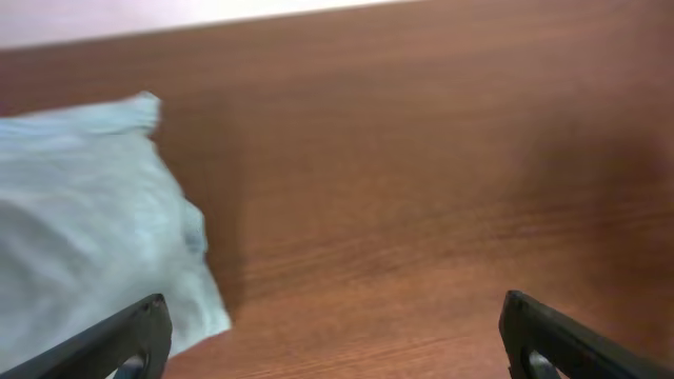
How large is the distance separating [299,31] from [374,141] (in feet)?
0.759

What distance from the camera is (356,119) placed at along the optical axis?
393mm

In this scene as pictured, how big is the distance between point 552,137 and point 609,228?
0.373 feet

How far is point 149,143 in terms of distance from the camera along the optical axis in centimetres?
27.3

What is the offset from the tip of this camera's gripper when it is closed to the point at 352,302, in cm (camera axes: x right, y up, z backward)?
(1.2, -5.8, -18.4)

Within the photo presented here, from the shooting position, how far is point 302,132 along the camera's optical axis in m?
0.382

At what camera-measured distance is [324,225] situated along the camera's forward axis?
1.044 ft

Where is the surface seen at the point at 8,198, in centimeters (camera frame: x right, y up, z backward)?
(-19.5, -0.5, -20.0)

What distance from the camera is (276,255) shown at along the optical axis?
0.302 meters

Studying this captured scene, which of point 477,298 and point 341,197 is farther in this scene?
point 341,197

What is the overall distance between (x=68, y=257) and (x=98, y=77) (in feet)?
1.121

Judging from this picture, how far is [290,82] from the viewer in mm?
428

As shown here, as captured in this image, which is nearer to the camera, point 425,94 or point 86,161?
point 86,161

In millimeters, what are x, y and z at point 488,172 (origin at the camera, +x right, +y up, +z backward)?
(154, 19, -351)

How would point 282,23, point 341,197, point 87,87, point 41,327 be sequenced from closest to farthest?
point 41,327
point 341,197
point 87,87
point 282,23

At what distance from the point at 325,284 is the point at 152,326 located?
8.22 inches

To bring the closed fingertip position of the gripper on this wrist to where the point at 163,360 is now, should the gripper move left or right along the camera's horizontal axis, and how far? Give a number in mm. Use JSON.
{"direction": "left", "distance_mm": 47}

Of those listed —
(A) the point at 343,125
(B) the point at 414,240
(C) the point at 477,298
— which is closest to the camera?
(C) the point at 477,298

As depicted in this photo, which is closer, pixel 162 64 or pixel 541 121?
pixel 541 121

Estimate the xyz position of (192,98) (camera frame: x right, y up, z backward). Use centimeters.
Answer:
(-17.8, 11.2, -41.4)

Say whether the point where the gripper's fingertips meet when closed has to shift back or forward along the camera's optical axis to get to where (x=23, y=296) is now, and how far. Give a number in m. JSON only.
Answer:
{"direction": "forward", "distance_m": 0.084}

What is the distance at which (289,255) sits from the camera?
0.302 metres

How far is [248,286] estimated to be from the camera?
28.7 centimetres

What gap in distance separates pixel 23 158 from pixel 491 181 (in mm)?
380

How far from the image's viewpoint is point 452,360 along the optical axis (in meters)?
0.255

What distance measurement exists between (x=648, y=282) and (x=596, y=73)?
283 mm

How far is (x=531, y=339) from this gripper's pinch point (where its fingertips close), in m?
0.049
